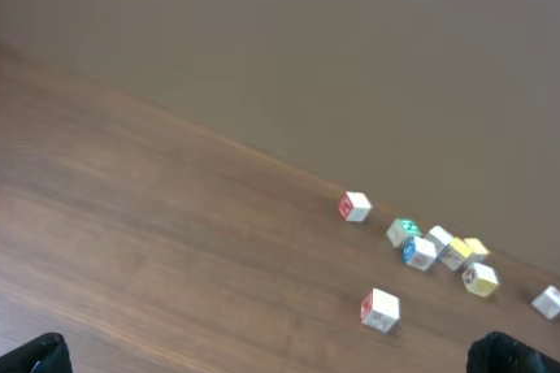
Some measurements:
I'm wondering whether the pale numbered cube located at (480, 278) is less wide than 3 inches. Return a boolean.

True

At what distance from the camera does the pale numbered cube located at (480, 278) appear? Report lengths in inches. Answer in a sentence.

It's 22.7 inches away.

